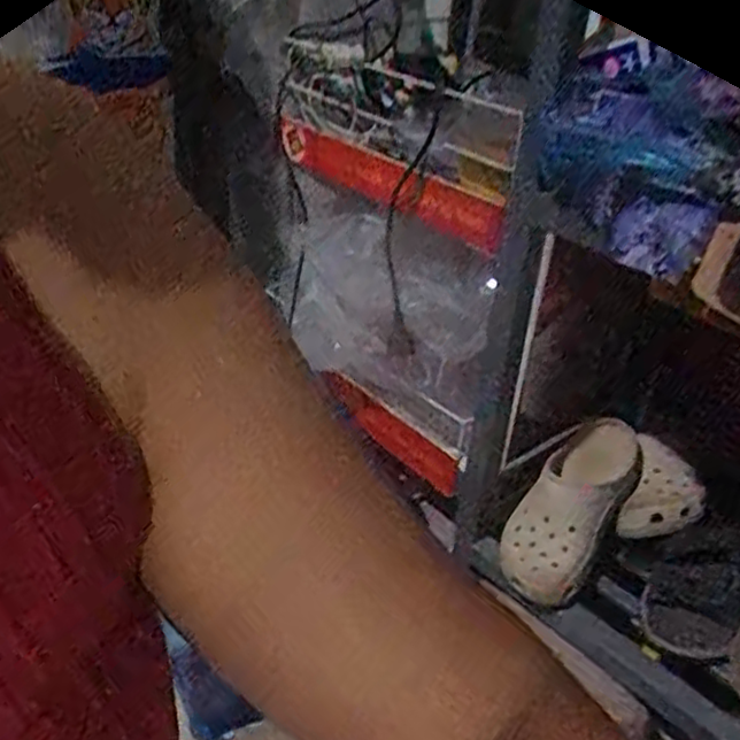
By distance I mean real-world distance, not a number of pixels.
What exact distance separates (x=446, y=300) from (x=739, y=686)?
1.651ft

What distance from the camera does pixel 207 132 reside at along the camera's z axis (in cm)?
114.8

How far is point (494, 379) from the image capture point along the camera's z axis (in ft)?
2.96

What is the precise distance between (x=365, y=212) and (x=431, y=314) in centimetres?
16.3

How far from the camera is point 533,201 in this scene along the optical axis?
732 millimetres

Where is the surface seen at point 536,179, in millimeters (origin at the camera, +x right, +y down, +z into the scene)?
(152, -174, 716)

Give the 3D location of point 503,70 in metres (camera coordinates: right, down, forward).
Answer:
(0.137, -0.307, 0.806)

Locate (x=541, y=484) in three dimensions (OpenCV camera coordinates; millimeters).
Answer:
(196, 131, 896)

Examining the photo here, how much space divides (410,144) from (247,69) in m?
0.32

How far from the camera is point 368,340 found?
3.295 feet

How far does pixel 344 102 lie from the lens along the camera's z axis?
1.04 meters

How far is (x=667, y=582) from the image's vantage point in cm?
90.2

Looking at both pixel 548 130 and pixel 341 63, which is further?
pixel 341 63

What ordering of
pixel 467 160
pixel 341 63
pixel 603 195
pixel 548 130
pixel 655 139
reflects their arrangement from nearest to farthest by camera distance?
pixel 655 139
pixel 603 195
pixel 548 130
pixel 467 160
pixel 341 63

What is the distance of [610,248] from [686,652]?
46.2 cm

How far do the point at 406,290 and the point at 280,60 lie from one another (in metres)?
0.37

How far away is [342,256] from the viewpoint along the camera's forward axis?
1024 mm

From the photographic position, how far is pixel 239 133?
3.634 feet

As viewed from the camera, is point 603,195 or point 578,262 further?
point 578,262

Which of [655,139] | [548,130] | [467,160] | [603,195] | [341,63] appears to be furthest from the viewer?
[341,63]

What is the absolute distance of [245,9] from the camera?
1.10 m

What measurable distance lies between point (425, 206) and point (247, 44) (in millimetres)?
405

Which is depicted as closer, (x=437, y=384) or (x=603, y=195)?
(x=603, y=195)
